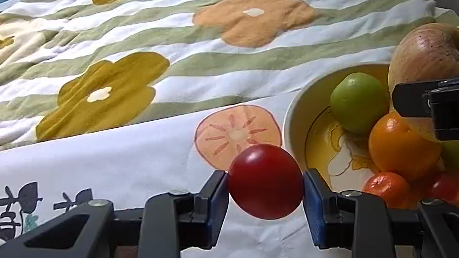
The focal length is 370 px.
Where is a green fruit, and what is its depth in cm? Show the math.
Pixel: (358, 96)
Opposite edges: (339, 124), (377, 80)
Apparent size = √((377 − 339)² + (124 − 80)²) = 58 px
Physical size ≈ 5.1 cm
Depth = focal length × physical size ÷ apparent size = 370 × 5.1 ÷ 58 = 32.5 cm
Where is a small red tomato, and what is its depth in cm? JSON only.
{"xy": [266, 181], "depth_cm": 13.4}
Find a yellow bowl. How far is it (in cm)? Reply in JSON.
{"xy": [298, 114], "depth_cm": 32.7}
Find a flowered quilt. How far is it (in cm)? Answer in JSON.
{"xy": [174, 29], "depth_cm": 82.6}
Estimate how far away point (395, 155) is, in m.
0.27
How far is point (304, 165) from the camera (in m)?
0.30
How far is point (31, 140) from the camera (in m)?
0.60
